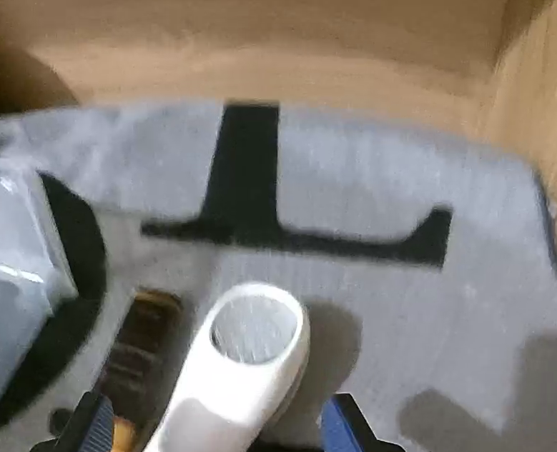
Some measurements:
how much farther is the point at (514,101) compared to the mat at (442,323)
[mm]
97 mm

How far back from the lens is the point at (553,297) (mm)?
211 mm

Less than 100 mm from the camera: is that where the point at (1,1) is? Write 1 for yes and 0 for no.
0

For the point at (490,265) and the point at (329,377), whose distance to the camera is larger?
the point at (490,265)

